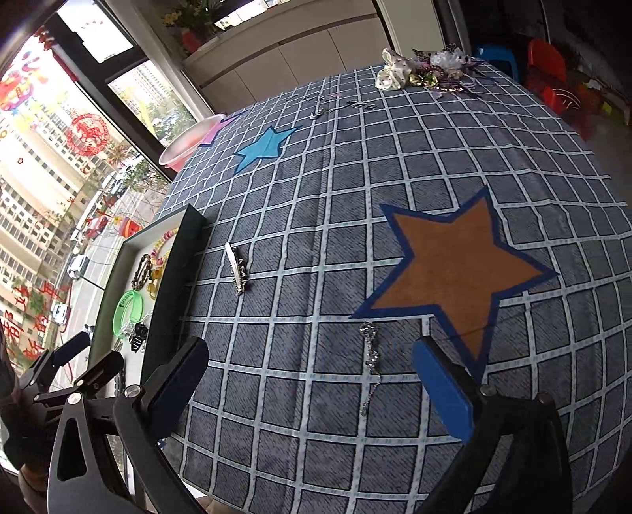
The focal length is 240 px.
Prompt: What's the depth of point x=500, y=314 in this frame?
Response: 12.3cm

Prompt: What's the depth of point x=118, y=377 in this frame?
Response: 23.3cm

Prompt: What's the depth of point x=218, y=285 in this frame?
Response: 24.1cm

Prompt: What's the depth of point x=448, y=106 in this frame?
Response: 24.1cm

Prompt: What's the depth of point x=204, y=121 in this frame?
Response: 105.3cm

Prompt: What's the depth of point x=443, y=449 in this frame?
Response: 10.1cm

